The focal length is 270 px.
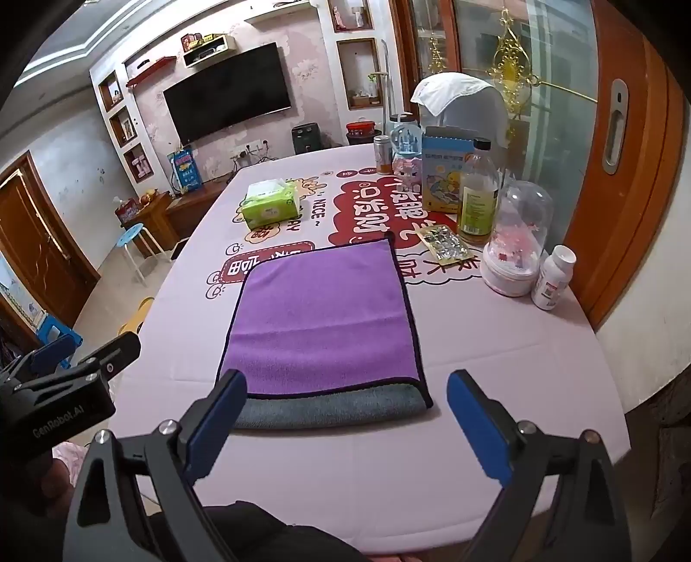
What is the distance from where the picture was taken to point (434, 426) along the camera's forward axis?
277mm

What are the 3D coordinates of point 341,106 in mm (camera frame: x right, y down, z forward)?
(-43, -1536, 1727)

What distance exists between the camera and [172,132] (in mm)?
1738

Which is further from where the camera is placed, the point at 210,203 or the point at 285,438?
the point at 210,203

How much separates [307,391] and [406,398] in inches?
4.98

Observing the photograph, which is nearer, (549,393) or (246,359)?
(549,393)

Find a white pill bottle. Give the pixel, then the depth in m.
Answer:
[553, 276], 0.300 m

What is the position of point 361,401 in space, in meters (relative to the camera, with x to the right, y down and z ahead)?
(0.017, 0.123, 0.296)

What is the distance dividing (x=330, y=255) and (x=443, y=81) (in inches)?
21.47

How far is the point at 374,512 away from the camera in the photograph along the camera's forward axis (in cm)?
21.9

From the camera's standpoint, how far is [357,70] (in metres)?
1.533

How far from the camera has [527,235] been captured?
322mm

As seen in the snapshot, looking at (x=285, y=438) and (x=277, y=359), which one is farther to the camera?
(x=277, y=359)

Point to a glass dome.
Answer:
[518,242]

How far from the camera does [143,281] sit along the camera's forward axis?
188.5 centimetres

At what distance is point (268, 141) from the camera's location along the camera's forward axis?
1.993 metres

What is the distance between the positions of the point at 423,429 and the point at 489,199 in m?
0.381

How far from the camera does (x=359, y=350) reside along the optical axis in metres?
0.357

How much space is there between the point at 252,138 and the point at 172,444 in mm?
2528
